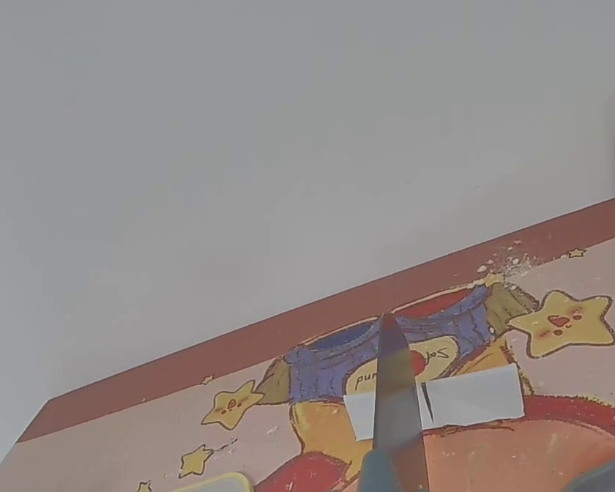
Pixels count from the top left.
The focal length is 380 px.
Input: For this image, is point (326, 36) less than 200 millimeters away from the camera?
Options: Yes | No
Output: No
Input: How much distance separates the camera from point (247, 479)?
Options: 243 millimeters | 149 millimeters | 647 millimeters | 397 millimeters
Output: 243 millimeters
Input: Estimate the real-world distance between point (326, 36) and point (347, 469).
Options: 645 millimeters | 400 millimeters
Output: 400 millimeters
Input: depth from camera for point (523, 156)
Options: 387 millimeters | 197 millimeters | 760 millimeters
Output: 387 millimeters
